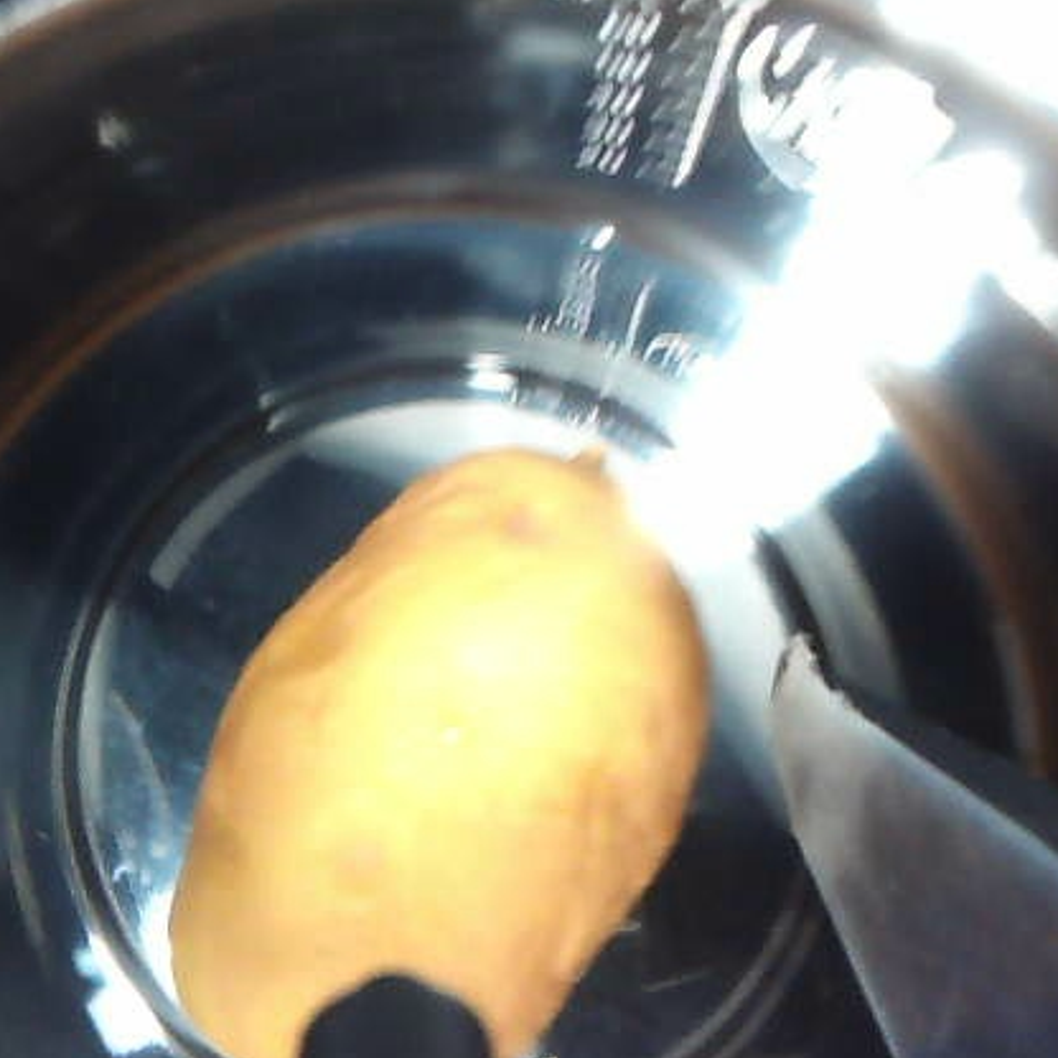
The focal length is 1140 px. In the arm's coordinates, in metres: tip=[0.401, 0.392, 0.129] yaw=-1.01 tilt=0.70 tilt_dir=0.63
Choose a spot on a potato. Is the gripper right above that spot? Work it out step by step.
Potato: pixel (443, 741)
Where the gripper would land: (377, 684)
Gap right in the picture ~ 0.008 m
Gap up in the picture ~ -0.008 m
Picture right, in the arm's axes = (cos(yaw), sin(yaw)) = (cos(-1.01), sin(-1.01)) = (0.532, -0.847)
Picture up, in the arm's axes = (-sin(yaw), cos(yaw)) = (0.847, 0.532)
Move = gap right * picture right + gap up * picture up = 0.008 * (0.532, -0.847) + (-0.008) * (0.847, 0.532) = (-0.003, -0.011) m
New position = tip + move = (0.401, 0.392) + (-0.003, -0.011) = (0.398, 0.381) m
Length of the move = sqrt((-0.003)**2 + (-0.011)**2) = 0.011 m
Lined up (within 0.02 m)? 0.011 < 0.02, so yes
